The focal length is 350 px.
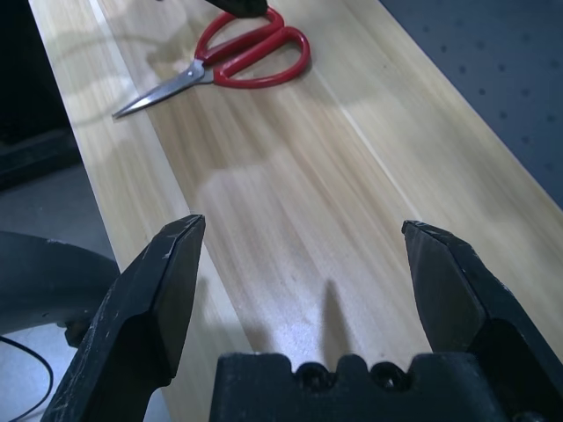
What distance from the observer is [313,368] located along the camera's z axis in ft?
0.200

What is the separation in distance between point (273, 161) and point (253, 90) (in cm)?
6.7

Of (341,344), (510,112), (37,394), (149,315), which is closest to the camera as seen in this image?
(149,315)

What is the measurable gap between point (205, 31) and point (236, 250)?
19.5 cm

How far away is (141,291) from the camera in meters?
0.082

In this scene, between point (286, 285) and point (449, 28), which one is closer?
point (286, 285)

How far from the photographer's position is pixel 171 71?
0.923 ft

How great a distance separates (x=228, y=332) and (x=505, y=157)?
0.764ft

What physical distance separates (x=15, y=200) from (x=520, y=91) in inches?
39.47

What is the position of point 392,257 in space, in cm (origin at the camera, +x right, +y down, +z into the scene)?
(7.5, 3.1, 22.4)

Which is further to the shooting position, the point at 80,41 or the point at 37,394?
the point at 37,394

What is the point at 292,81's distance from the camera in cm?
28.2

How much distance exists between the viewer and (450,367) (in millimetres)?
60

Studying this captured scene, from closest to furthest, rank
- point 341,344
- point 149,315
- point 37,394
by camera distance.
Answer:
point 149,315, point 341,344, point 37,394

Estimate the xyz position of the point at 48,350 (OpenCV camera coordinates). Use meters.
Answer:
(-0.462, 0.290, 0.706)

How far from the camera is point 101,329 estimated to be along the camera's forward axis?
7.3cm

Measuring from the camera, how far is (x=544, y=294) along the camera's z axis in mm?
217

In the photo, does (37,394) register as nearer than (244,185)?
No

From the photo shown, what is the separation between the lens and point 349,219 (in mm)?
234

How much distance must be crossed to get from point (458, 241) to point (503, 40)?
0.209 m

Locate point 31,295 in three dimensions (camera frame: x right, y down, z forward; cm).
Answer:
(-19.9, 7.2, 28.2)

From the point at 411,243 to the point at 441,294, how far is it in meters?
0.026

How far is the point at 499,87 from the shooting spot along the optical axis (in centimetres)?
25.1
